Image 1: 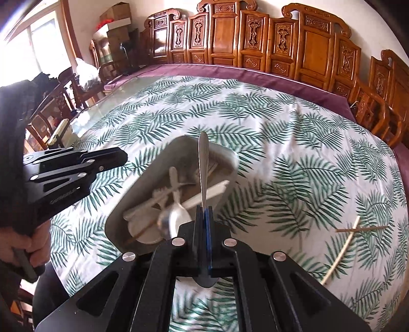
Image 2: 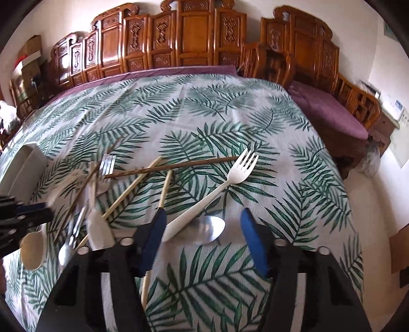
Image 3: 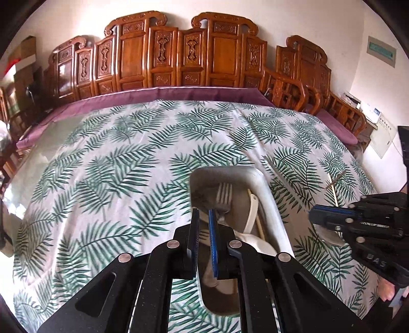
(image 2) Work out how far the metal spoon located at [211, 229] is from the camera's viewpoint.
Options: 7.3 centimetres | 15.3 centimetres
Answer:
15.3 centimetres
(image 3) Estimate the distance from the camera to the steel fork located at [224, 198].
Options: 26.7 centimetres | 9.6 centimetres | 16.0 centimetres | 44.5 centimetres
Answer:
26.7 centimetres
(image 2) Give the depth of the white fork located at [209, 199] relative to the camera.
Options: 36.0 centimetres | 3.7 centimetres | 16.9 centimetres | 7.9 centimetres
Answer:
16.9 centimetres
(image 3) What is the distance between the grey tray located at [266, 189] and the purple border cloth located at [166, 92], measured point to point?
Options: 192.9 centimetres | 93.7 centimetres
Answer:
93.7 centimetres
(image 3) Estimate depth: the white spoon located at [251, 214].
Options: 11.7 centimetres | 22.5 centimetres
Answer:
22.5 centimetres
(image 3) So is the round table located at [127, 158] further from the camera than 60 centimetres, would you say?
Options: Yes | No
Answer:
No
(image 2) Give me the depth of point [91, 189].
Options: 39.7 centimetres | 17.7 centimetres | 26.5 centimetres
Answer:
17.7 centimetres
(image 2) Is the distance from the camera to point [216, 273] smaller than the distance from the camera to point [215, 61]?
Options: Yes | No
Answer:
Yes
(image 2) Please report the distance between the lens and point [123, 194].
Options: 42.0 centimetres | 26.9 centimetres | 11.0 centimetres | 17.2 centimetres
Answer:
17.2 centimetres
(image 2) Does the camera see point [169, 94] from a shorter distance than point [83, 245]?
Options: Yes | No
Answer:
No
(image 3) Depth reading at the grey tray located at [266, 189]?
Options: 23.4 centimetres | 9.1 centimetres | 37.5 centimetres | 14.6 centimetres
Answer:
23.4 centimetres
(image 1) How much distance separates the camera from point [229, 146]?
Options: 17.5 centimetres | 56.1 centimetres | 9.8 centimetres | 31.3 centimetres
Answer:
31.3 centimetres
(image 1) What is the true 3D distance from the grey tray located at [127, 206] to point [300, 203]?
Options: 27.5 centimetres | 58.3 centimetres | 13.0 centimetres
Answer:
27.5 centimetres
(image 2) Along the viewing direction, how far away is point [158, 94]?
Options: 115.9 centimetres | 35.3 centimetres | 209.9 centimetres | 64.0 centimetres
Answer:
35.3 centimetres
